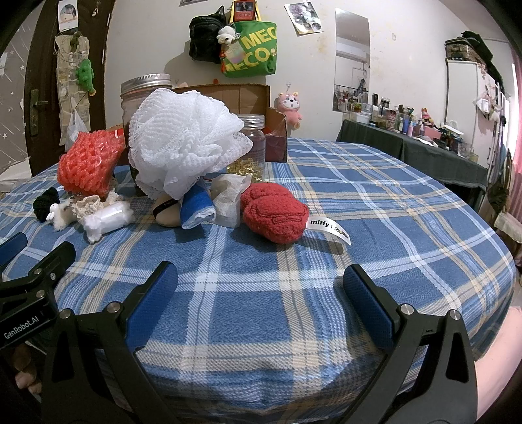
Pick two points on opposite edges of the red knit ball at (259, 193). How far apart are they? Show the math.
True span ≈ 3.4 cm
Edge pixels: (240, 199), (285, 187)
Span in the image = √((285 − 240)² + (199 − 187)²) = 47 px
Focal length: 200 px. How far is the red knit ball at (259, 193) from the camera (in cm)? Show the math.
Depth = focal length × true span ÷ span in the image = 200 × 3.4 ÷ 47 = 14.5 cm
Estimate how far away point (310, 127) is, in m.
1.322
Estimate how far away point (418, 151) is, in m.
0.715
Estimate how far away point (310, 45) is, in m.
1.015
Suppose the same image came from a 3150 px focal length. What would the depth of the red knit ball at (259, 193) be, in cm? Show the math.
Depth = focal length × true span ÷ span in the image = 3150 × 3.4 ÷ 47 = 227.9 cm
